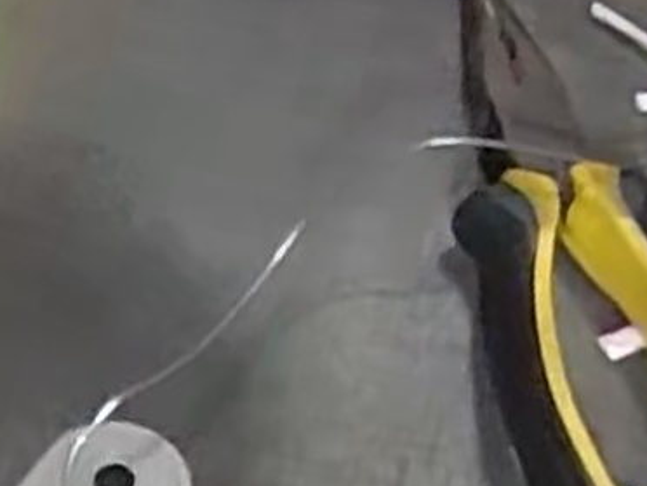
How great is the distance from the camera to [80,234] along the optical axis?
297 millimetres

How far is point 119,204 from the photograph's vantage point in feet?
0.99

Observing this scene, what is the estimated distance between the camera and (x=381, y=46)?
34.2cm

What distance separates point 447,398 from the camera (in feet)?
0.93

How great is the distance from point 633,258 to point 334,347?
66mm

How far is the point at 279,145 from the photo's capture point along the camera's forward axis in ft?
1.04

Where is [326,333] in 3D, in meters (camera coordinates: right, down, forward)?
(0.000, 0.019, 0.288)

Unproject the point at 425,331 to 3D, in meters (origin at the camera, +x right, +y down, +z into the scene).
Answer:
(0.022, 0.019, 0.291)

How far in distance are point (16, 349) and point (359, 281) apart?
0.08 metres

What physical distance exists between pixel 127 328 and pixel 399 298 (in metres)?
0.06

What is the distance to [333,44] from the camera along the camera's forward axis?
342 millimetres

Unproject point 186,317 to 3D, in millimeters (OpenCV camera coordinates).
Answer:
(-29, 16, 285)

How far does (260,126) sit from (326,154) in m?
0.02

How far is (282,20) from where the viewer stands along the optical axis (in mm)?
346

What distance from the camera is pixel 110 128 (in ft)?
1.04

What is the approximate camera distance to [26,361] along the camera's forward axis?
27.2cm
